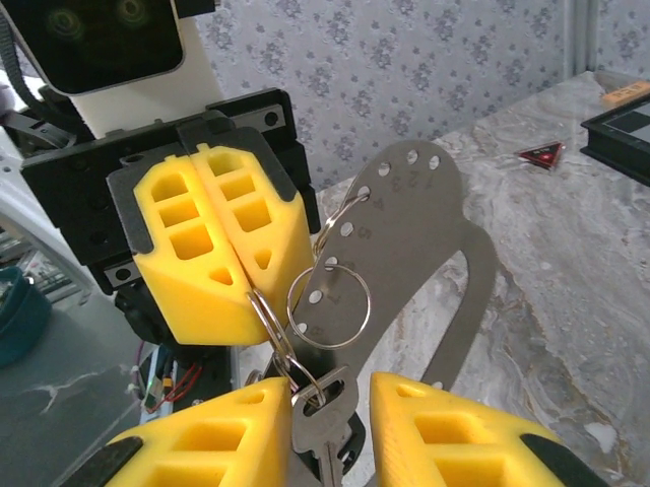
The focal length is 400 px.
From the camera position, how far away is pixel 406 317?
1.450 ft

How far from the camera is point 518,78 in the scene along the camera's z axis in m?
0.749

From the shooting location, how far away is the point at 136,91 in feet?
0.469

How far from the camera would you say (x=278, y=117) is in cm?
16.9

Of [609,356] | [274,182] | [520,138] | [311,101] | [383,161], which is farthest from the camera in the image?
[311,101]

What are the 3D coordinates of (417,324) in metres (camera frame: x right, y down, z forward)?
(0.099, 0.087, 0.429)

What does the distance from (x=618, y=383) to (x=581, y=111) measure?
0.471 metres

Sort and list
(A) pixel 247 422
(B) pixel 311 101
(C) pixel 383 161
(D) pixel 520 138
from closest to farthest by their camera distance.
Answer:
(A) pixel 247 422, (C) pixel 383 161, (D) pixel 520 138, (B) pixel 311 101

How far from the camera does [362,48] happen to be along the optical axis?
2.154 feet

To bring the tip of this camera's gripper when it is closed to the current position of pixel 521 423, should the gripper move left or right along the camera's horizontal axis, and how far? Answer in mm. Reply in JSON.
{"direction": "right", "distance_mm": 32}

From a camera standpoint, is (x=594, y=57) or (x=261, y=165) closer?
(x=261, y=165)

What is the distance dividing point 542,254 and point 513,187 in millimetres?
136

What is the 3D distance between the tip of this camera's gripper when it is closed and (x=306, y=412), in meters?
0.017

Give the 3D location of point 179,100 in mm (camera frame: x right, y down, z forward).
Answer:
(-57, -56, 153)

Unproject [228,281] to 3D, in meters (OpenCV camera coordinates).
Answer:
(-0.026, 0.010, 0.105)

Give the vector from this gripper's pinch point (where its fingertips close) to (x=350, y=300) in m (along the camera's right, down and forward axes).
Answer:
(0.006, -0.020, 0.015)

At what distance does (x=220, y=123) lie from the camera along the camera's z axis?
0.463ft

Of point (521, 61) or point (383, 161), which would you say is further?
point (521, 61)

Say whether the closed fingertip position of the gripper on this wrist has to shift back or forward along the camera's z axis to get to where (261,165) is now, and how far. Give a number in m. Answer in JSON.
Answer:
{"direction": "forward", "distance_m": 0.034}

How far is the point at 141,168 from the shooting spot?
125 mm

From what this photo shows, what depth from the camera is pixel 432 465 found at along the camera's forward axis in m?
0.057

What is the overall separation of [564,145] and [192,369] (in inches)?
23.36

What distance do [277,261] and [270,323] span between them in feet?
0.053

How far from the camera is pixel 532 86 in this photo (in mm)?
763

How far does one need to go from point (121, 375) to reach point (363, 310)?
1.767ft

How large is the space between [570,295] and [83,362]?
647mm
